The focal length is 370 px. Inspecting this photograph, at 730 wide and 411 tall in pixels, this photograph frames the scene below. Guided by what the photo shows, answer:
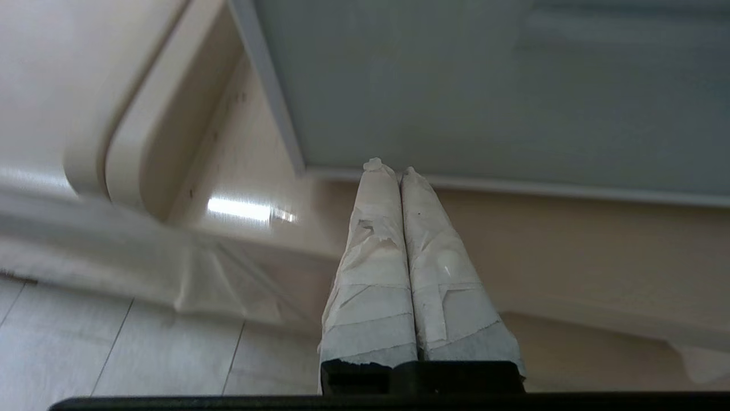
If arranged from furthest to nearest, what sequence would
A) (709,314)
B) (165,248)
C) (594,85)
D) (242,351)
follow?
(242,351) → (165,248) → (709,314) → (594,85)

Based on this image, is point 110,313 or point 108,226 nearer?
point 108,226

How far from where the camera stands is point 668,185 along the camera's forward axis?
0.14m

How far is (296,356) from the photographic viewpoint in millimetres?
978

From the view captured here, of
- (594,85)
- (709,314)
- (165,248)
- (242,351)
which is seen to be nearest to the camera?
(594,85)

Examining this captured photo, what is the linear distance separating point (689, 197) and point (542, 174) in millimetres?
59

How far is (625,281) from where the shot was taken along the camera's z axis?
5.64 inches

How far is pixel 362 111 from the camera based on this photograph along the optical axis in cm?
12.5

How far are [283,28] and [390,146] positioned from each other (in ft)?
0.17

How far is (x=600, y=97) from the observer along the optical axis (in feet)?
0.36

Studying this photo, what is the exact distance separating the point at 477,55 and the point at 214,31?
4.97 inches

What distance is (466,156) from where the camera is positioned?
137mm

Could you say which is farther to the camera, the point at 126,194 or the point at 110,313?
the point at 110,313

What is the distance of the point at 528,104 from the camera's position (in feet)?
0.38

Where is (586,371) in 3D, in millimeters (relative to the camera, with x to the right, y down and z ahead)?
(353, 264, 585)

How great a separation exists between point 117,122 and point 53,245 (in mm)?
705

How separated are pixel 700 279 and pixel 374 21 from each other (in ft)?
0.51

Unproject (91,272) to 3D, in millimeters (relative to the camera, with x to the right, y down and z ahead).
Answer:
(-484, 117, 646)

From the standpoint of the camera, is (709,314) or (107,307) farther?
(107,307)

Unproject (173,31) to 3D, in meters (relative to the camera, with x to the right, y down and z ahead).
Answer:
(-0.085, -0.077, 0.162)

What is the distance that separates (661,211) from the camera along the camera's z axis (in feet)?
0.50

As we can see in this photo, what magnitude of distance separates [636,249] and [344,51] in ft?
0.45

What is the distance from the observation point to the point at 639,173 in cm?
13.3
